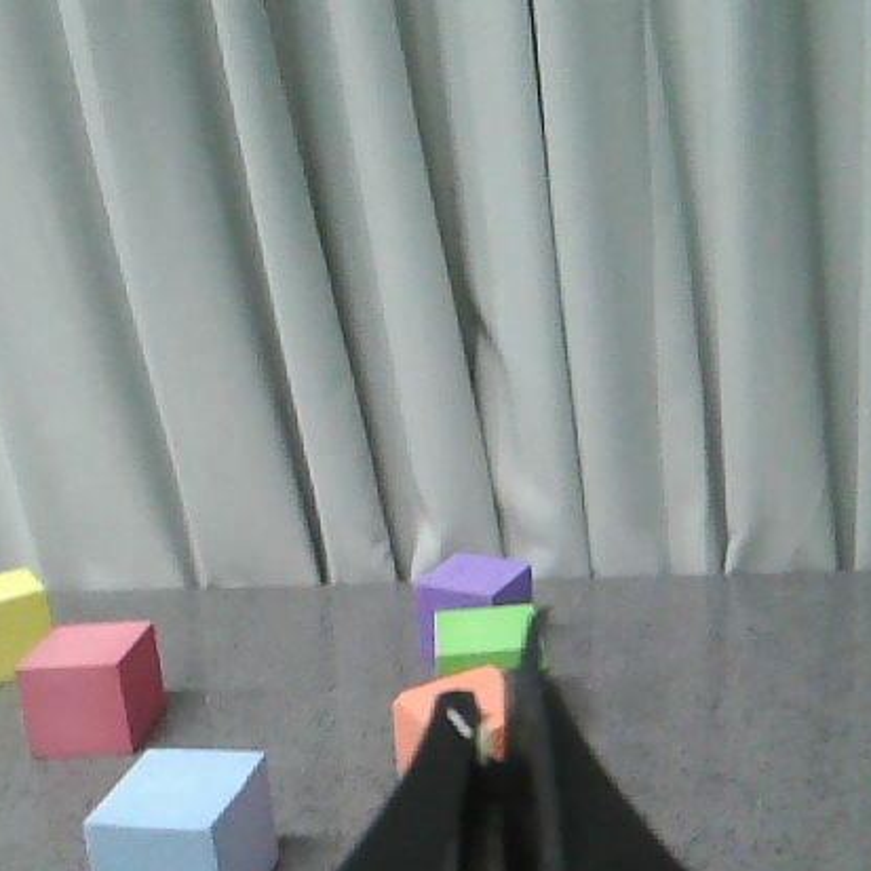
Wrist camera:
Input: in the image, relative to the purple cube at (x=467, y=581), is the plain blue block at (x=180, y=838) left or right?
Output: left
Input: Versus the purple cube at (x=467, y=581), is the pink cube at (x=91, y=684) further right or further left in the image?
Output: left
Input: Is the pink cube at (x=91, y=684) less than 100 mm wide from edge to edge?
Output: yes
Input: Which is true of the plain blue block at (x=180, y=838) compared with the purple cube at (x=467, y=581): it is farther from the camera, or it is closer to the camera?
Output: closer
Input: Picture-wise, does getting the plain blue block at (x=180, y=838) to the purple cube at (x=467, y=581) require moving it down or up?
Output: up
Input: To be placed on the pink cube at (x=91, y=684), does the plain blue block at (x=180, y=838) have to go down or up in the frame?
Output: up
